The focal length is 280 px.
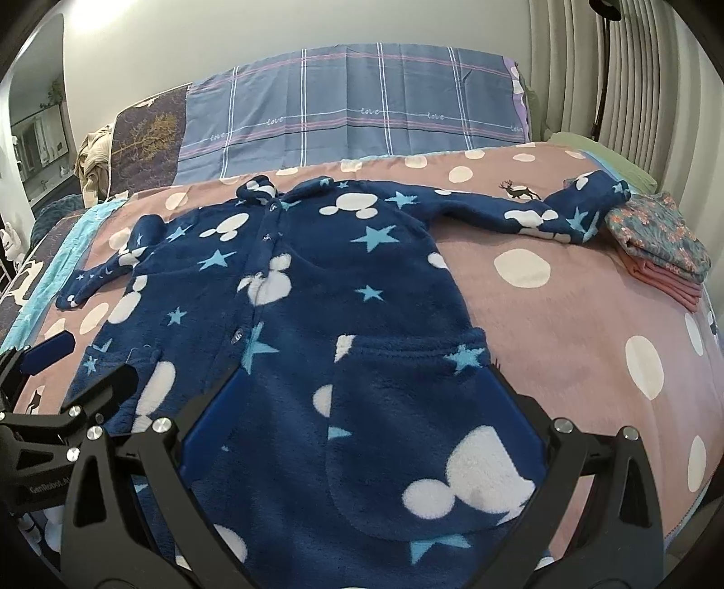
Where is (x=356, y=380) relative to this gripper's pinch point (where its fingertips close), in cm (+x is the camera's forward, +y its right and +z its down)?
(6.0, -0.5, 2.8)

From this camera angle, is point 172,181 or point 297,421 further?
point 172,181

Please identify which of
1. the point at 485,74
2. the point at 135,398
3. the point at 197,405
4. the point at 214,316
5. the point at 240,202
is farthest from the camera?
the point at 485,74

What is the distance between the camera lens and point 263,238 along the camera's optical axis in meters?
0.345

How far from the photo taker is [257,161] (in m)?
0.882

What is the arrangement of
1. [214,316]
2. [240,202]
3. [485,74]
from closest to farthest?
[214,316], [240,202], [485,74]

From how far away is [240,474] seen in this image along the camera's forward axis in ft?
0.444

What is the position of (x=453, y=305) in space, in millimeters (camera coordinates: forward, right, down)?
(230, 78, 15)

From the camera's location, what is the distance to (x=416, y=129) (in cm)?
89.0

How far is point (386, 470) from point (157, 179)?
1.278 meters

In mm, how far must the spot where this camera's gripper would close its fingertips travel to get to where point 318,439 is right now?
74

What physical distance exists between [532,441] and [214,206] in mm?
553

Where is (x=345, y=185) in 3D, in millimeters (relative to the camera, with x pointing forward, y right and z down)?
(467, -29, -181)

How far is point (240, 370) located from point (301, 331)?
0.408ft

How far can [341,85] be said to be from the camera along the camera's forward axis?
85.1 centimetres

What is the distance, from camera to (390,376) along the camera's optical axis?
0.188 m

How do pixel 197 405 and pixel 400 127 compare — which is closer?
pixel 197 405

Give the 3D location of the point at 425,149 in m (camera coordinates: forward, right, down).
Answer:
(0.897, 0.227, -0.500)

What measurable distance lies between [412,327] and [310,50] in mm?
1192

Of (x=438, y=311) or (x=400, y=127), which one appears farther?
(x=400, y=127)

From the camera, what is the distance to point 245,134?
0.876 meters

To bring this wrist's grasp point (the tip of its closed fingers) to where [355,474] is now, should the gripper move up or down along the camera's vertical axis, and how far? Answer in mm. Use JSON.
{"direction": "down", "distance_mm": 73}

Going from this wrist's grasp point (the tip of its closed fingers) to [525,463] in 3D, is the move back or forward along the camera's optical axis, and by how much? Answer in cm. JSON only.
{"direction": "back", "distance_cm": 6.6}

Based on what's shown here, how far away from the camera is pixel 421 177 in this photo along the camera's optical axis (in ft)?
2.312

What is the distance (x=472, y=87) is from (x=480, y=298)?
3.560 feet

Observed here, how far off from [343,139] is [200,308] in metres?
0.831

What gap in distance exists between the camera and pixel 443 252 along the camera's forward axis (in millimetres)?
310
